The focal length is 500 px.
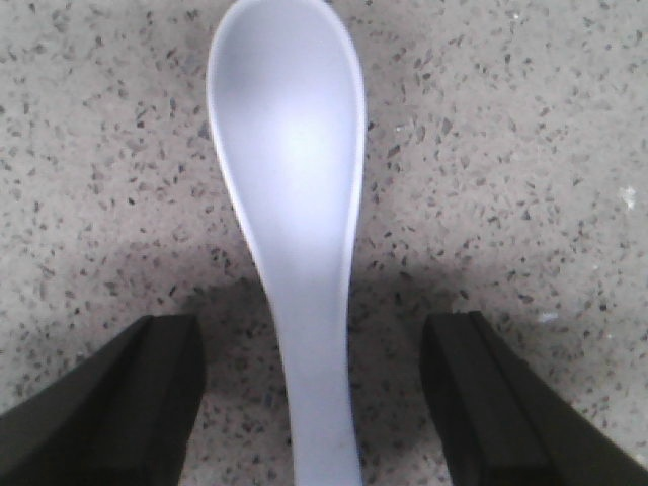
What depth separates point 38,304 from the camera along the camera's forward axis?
5.32 inches

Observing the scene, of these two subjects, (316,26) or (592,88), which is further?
(592,88)

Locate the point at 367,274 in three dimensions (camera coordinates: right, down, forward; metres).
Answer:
(0.015, 0.015, 0.138)

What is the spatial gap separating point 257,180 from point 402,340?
0.195ft

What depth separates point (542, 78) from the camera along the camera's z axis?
0.461ft

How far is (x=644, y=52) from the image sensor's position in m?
0.142

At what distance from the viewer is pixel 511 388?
0.084m

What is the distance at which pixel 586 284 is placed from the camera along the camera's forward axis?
14.0 centimetres

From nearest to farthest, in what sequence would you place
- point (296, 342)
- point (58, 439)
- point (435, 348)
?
point (58, 439) < point (435, 348) < point (296, 342)

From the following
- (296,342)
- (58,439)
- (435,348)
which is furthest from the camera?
(296,342)

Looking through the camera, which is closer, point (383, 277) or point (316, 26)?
point (316, 26)

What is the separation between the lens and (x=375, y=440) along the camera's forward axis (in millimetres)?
138

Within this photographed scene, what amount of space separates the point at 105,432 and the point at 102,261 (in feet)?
0.222

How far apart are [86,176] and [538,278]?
4.99 inches

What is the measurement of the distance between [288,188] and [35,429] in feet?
0.240

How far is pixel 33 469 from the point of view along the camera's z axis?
6.2 centimetres

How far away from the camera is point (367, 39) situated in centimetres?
13.9

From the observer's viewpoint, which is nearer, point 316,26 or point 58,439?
point 58,439

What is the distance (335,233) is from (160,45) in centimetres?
7.0

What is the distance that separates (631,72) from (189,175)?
12.6cm

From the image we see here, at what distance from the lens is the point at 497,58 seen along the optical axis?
0.460ft

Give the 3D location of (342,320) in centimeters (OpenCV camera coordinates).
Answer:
(0.7, 2.5, 12.3)

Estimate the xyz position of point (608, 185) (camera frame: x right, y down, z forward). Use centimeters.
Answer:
(8.2, -1.0, 14.1)
